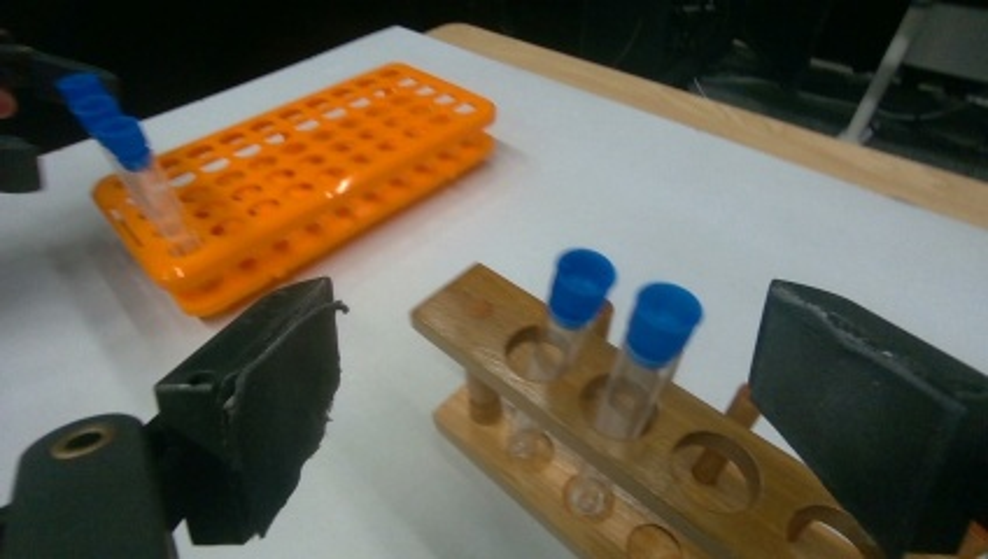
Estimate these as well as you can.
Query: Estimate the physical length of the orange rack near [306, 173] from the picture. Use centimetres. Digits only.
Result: 23.8
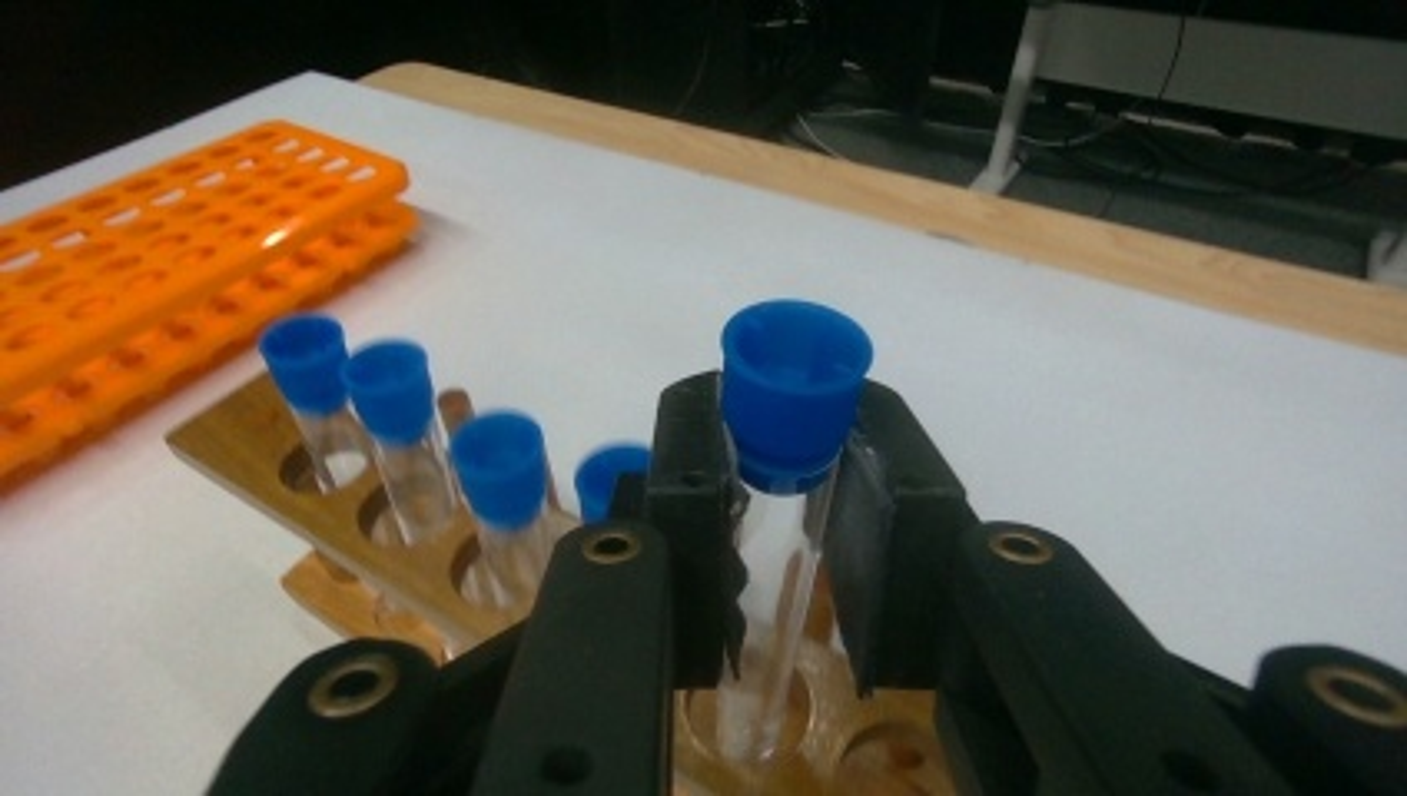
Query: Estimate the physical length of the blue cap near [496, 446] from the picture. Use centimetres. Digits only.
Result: 2.1
